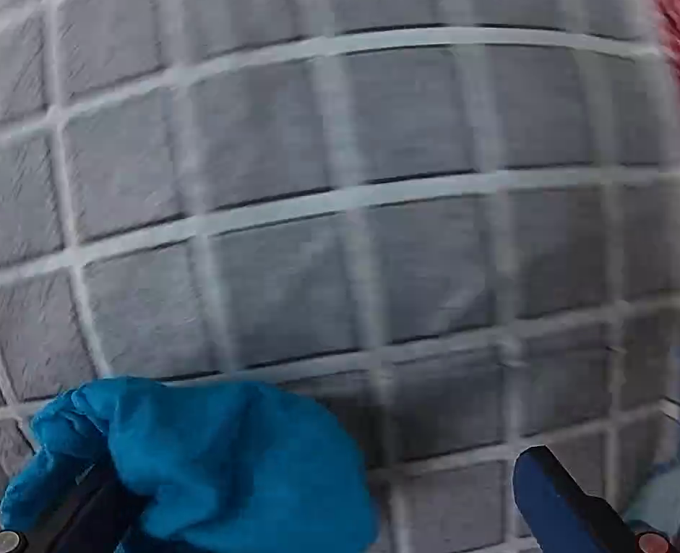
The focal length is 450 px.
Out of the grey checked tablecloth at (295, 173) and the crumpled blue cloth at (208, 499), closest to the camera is the crumpled blue cloth.
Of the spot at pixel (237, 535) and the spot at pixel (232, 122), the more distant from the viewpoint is the spot at pixel (232, 122).
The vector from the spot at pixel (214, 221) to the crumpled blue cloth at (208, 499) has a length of 2.6 inches.
